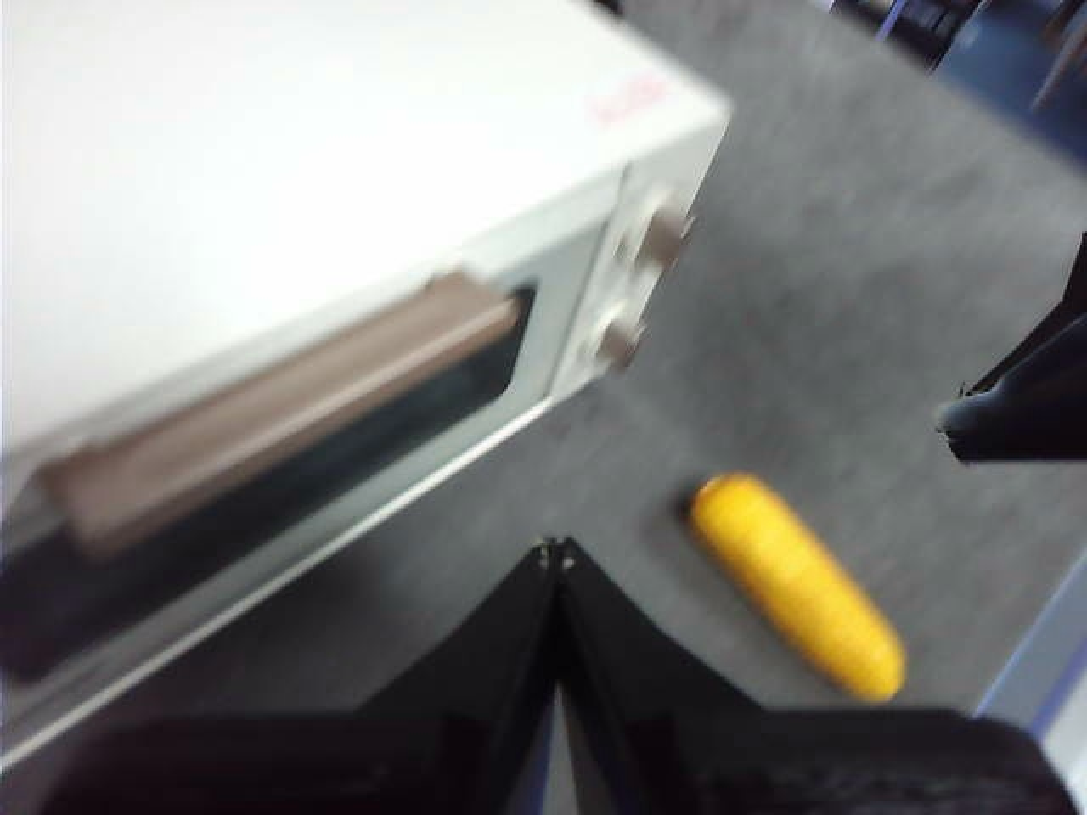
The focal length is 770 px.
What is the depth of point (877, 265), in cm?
60.8
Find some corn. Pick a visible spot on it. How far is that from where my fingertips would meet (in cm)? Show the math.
Where the fingertips would meet: pixel (562, 593), depth ≈ 12.3 cm
Corn: pixel (744, 525), depth ≈ 40.3 cm
Ahead = object depth - fingertip depth = 40.3 - 12.3 = 28.0 cm
Right of the fingertips ≈ 9.7 cm
Down from the fingertips ≈ 3.2 cm
Distance = sqrt(ahead^2 + right^2 + down^2) = sqrt(28.0^2 + 9.7^2 + 3.2^2) = 29.8 cm
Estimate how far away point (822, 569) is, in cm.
39.9
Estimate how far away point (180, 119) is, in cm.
25.0
